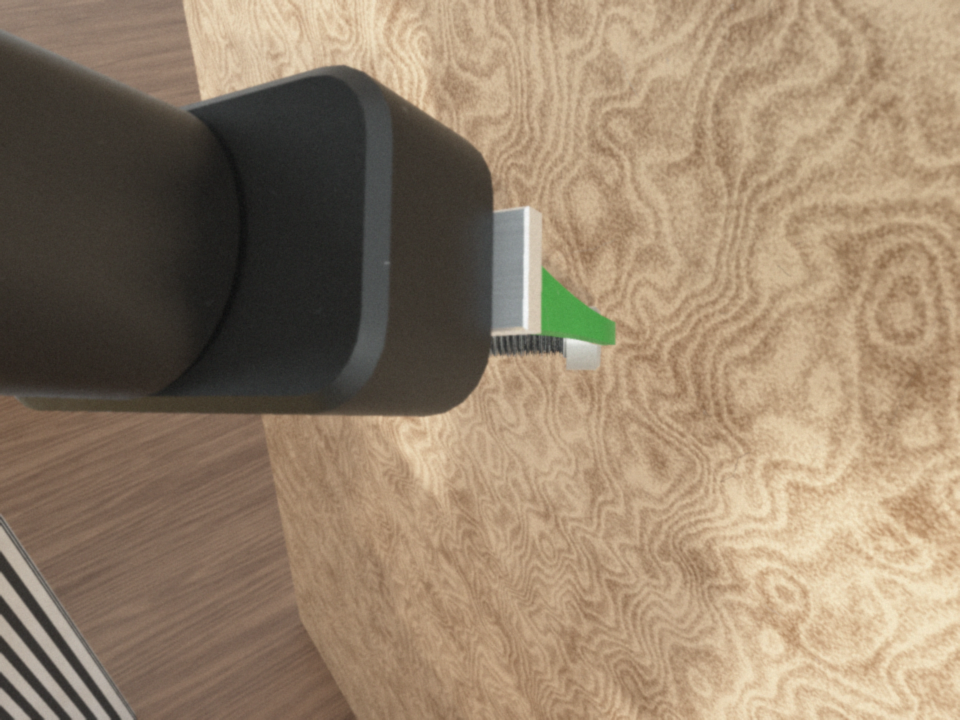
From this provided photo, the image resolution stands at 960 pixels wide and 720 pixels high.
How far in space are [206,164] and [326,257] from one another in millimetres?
21

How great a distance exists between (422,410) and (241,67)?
45.1 cm

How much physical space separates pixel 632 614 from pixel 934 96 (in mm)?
251

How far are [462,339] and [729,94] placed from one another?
12.8 centimetres

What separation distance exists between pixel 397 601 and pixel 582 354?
1.717 ft

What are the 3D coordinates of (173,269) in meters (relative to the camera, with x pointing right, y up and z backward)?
(-0.038, 0.011, -0.093)

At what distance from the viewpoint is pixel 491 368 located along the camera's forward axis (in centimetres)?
36.1

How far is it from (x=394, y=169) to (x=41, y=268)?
4.2cm

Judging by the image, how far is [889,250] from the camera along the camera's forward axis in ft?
0.579

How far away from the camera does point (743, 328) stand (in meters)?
0.222

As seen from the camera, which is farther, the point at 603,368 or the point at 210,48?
the point at 210,48

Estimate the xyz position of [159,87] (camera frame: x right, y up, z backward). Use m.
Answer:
(-1.051, 0.894, -2.448)

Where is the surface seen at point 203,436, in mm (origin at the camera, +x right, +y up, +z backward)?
(-549, -152, -1481)

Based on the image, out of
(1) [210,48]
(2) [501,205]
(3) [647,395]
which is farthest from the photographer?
(1) [210,48]

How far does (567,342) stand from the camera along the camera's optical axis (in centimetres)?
21.0

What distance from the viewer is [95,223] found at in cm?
8.3

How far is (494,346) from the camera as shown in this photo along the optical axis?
0.715 ft

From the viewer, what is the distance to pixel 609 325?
0.657 ft

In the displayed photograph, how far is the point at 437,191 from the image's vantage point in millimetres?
105

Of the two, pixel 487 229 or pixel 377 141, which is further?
pixel 487 229

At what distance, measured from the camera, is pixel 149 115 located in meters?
0.094

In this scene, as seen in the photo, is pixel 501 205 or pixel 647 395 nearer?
pixel 647 395

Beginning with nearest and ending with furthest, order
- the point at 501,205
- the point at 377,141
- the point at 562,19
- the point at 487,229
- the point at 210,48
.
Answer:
the point at 377,141, the point at 487,229, the point at 562,19, the point at 501,205, the point at 210,48
